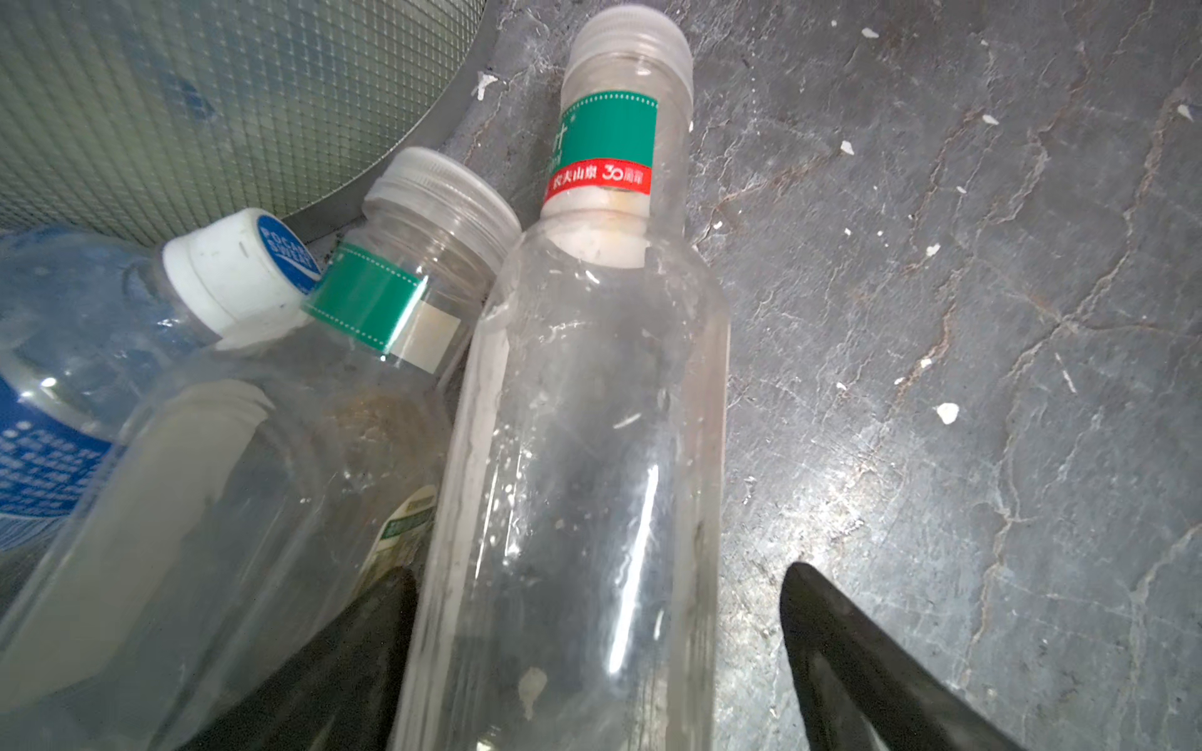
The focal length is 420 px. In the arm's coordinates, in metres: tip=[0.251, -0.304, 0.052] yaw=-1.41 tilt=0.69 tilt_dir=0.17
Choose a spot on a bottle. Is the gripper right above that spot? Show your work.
Bottle: at (110, 308)
Where the gripper would land: (598, 556)
Gap right in the image ≈ -0.110 m
Gap up in the image ≈ 0.059 m
Image right, in the arm's axes = (cos(yaw), sin(yaw)) = (cos(-1.41), sin(-1.41)) = (0.160, -0.987)
Image up, in the arm's axes = (-sin(yaw), cos(yaw)) = (0.987, 0.160)
Move = gap right × image right + gap up × image up = -0.110 × (0.160, -0.987) + 0.059 × (0.987, 0.160) = (0.041, 0.118) m
Goal = tip + move = (0.251, -0.304) + (0.041, 0.118) = (0.292, -0.186) m
Length of the move = √(0.041² + 0.118²) = 0.125 m
Lined up (within 0.02 m)? 0.125 ≥ 0.02, so no
